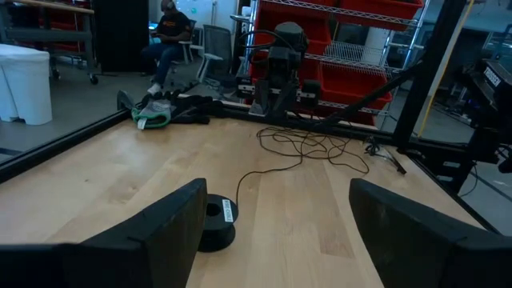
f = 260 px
how much left or right till im lined up with the small black spool
Give it in cm. Return JSON. Positive means right. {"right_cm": -5.5}
Which way in the onboard image, up or down, gets the tool pointing at the small black spool? Return JSON. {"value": "down"}
Estimate the distance between the camera and the small black spool. Give it in cm. Return JSON. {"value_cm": 29.0}
